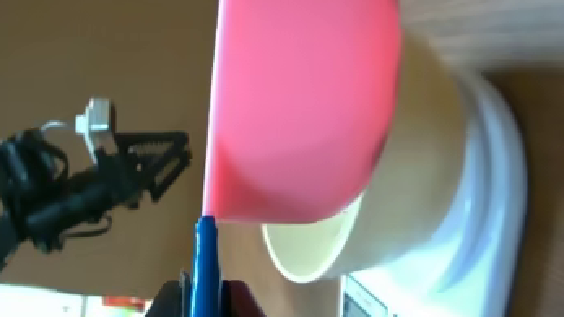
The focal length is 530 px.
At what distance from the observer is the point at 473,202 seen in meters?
0.281

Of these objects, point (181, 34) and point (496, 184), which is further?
point (181, 34)

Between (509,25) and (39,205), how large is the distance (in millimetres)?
494

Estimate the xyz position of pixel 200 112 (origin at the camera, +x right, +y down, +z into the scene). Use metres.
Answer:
(-0.169, -0.094, 1.072)

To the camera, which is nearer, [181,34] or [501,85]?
[501,85]

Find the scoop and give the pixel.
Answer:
(303, 65)

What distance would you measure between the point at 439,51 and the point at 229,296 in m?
0.326

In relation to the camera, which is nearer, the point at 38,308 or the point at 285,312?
the point at 285,312

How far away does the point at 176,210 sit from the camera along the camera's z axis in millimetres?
1092

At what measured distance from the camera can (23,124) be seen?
0.985 m

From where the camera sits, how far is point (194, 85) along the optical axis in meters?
1.056

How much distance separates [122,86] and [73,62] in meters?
0.106

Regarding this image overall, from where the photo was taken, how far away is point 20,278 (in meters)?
1.033

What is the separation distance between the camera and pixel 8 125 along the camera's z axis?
981 mm

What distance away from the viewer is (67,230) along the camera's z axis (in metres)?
0.586

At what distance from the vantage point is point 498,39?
12.71 inches

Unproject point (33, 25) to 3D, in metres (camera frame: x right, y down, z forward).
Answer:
(-0.479, -0.256, 0.945)

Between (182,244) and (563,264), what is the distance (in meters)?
0.921
